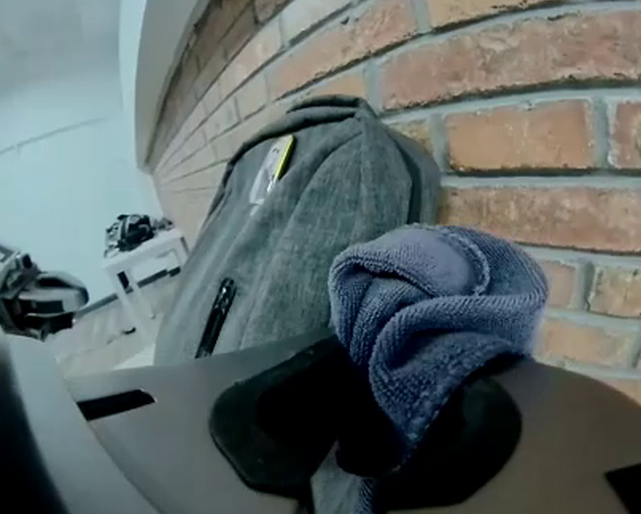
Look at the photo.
Is point (x=544, y=255) or point (x=248, y=75) the nearer one?
Answer: point (x=544, y=255)
What's the z-distance of the bunched blue cloth at (x=431, y=317) from the camera?
Answer: approx. 0.076 m
Estimate, in the real 3D scene, the distance from point (x=283, y=336) to the bunched blue cloth at (x=431, y=317).
Answer: approx. 0.073 m
please estimate depth for point (x=380, y=8)
Answer: approx. 0.134 m
how far apart point (x=452, y=188) and point (x=295, y=287)
Answer: approx. 0.146 m
